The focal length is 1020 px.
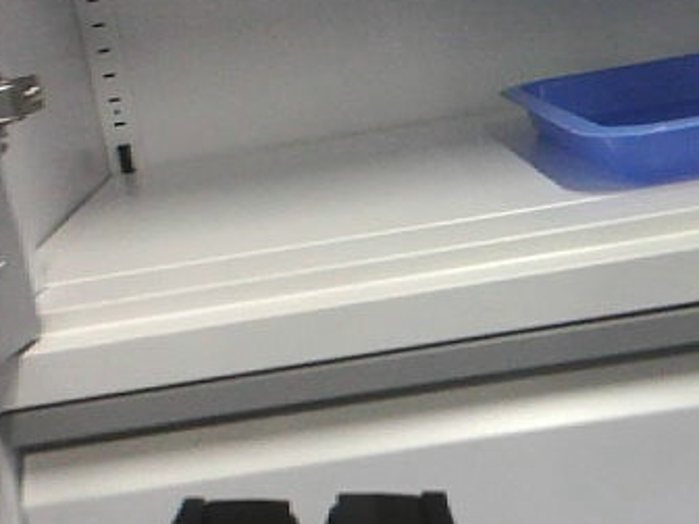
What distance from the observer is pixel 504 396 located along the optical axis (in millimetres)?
458

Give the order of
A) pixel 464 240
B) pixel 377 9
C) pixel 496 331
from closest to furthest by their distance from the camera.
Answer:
pixel 496 331
pixel 464 240
pixel 377 9

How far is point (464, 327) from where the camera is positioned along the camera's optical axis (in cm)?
44.3

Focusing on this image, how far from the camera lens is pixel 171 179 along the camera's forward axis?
0.782 m

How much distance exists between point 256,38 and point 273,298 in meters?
0.441

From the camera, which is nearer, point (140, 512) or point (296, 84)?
point (140, 512)

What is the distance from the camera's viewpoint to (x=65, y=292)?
502 millimetres

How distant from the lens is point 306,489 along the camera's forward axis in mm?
450

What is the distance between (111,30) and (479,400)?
515 mm

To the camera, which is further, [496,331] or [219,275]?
[219,275]

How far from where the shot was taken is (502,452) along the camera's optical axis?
453mm

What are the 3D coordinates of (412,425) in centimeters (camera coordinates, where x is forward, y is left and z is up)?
(45.3, -2.8, -7.2)

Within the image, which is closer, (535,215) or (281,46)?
(535,215)

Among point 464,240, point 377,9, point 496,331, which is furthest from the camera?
point 377,9

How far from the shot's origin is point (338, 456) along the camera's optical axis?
0.450 m

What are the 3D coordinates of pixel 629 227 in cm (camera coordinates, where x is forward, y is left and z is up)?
(46.4, -12.4, 1.5)

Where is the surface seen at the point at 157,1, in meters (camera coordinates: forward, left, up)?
(0.830, 0.154, 0.210)

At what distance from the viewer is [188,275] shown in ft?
1.651

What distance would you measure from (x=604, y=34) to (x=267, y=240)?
1.440ft

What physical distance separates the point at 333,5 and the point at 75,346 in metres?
0.483

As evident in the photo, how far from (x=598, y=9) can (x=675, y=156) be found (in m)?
0.378

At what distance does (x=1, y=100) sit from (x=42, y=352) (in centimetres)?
10.6

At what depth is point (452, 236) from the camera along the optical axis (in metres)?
0.494
